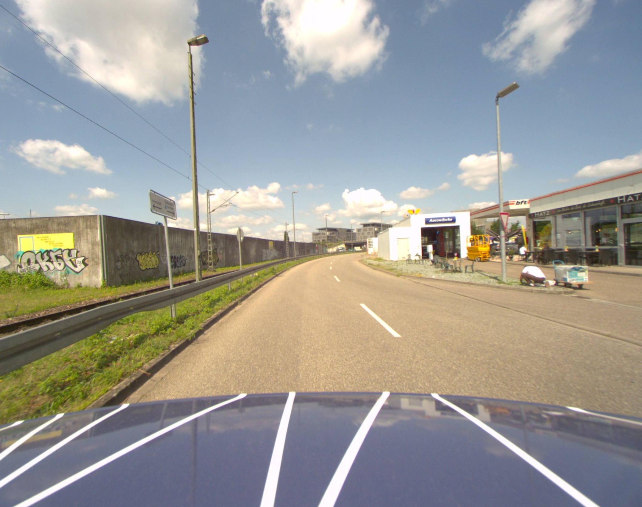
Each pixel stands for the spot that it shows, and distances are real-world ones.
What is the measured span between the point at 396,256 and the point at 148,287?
22.4m

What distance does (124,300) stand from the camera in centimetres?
1031

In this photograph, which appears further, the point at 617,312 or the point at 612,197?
the point at 612,197

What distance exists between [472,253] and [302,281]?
17.3m

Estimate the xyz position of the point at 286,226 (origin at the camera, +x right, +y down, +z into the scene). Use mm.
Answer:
(-7318, -5425, 56658)

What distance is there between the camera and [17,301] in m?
10.9

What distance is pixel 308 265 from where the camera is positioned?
2702cm

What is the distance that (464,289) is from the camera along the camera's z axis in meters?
11.0

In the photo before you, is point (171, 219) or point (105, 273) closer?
point (171, 219)

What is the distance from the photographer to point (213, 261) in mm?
25061

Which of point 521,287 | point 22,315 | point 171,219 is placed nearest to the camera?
point 171,219

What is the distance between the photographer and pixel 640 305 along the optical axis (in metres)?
7.99

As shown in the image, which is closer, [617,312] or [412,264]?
[617,312]

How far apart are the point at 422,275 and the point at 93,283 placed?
17899mm

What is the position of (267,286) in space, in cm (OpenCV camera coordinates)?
(-257, 157, 1284)

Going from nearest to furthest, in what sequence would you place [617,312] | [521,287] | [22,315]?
[617,312]
[22,315]
[521,287]

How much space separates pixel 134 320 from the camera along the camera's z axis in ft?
13.4

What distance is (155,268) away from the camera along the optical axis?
19.0 m

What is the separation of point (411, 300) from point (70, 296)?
595 inches

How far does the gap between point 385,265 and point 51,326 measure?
2141cm

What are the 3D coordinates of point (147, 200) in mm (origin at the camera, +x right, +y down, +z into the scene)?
(-3204, -975, 4789)

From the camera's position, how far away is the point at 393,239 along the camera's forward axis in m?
28.9

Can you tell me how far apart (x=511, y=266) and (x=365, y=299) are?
14.6 metres
